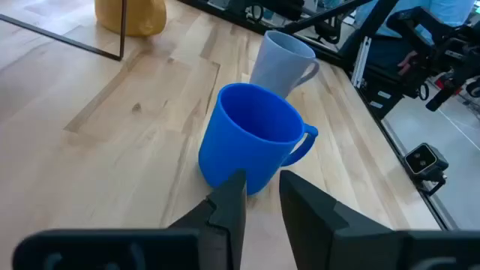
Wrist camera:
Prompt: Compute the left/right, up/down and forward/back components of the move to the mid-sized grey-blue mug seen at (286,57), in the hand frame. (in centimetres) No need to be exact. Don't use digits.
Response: right by six centimetres; up by four centimetres; forward by thirty-three centimetres

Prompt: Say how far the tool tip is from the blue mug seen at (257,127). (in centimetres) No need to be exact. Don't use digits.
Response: nineteen centimetres

